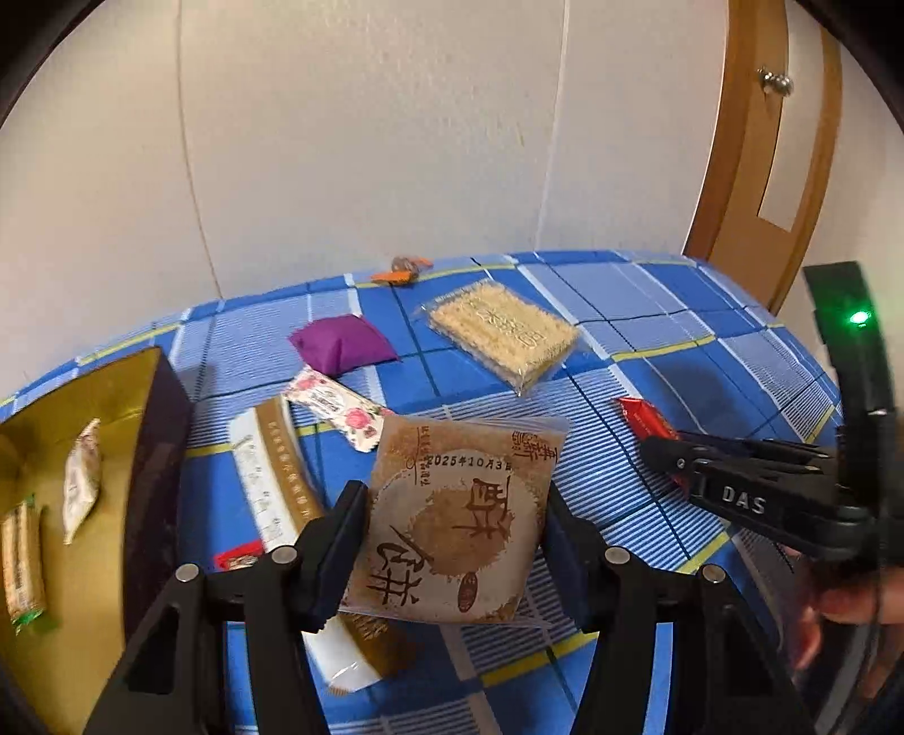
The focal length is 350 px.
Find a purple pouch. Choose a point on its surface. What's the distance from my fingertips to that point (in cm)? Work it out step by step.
Where the fingertips would meet: at (448, 483), depth ~ 13.1 cm
Purple pouch: at (334, 345), depth ~ 21.0 cm
Ahead = object depth - fingertip depth = 21.0 - 13.1 = 7.9 cm
Right of the fingertips ~ -7.3 cm
Down from the fingertips ~ -6.5 cm
Straight-line distance = sqrt(ahead**2 + right**2 + down**2) = sqrt(7.9**2 + (-7.3)**2 + (-6.5)**2) = 12.6 cm
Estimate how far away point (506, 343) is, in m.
0.229
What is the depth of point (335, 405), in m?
0.193
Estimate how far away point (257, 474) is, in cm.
16.4
